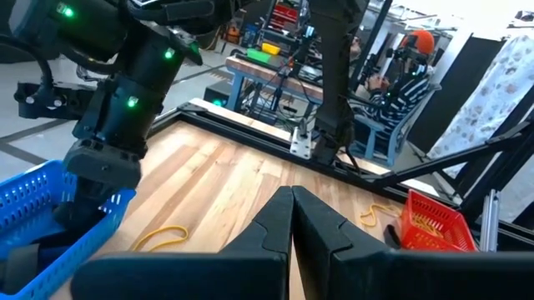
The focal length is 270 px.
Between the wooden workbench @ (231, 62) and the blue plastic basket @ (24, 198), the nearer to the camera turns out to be the blue plastic basket.
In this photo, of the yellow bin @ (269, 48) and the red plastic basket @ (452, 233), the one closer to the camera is the red plastic basket.
